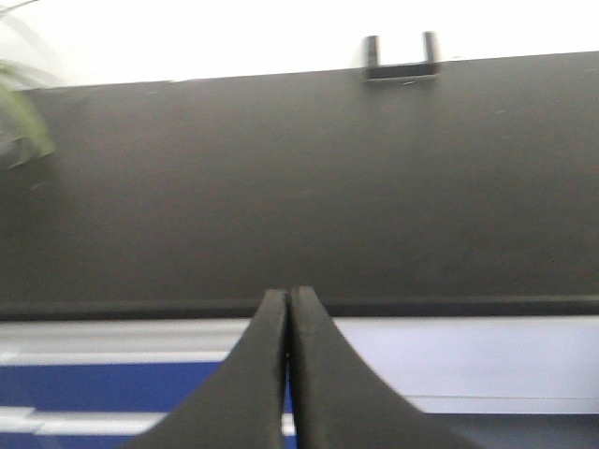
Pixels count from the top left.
- closer one? the surface at (18, 41) / the surface at (146, 186)
- the surface at (146, 186)
- closer one? the surface at (163, 331) / the surface at (297, 359)
- the surface at (297, 359)
- closer one? the surface at (268, 369) / the surface at (26, 333)
- the surface at (268, 369)
- What's the distance to the surface at (455, 279) from the camera position?
- 17.1 inches
- Distance, the surface at (18, 41) to the surface at (297, 359)?
- 47.6 inches
